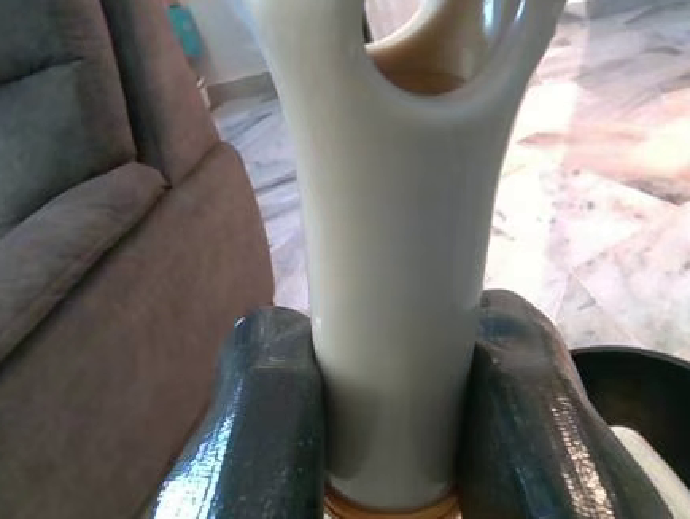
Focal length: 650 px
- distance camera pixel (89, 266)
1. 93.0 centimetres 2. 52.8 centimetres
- 1
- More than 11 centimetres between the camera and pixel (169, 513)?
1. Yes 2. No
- 2
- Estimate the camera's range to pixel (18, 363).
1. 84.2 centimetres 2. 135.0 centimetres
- 1
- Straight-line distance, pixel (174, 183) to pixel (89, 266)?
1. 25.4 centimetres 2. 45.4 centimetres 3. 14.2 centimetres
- 1
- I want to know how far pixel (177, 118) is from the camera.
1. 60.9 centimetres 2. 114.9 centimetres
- 2
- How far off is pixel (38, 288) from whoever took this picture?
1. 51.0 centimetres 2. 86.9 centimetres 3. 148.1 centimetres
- 2
